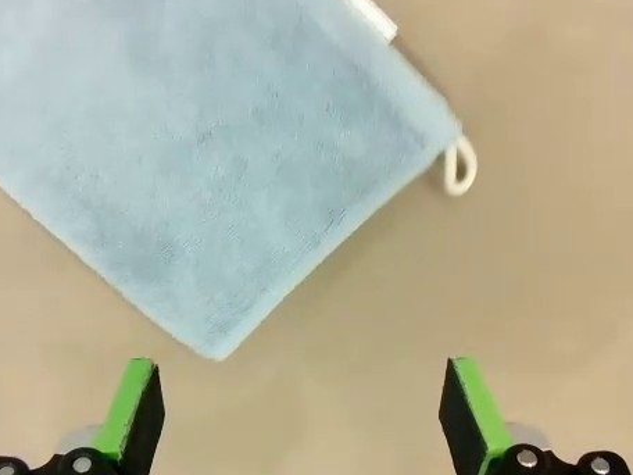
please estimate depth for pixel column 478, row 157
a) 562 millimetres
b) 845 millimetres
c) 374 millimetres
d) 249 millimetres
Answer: d
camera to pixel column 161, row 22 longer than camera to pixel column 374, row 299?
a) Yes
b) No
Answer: b
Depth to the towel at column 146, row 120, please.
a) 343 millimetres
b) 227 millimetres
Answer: b
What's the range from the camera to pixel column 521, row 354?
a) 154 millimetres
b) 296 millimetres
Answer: b
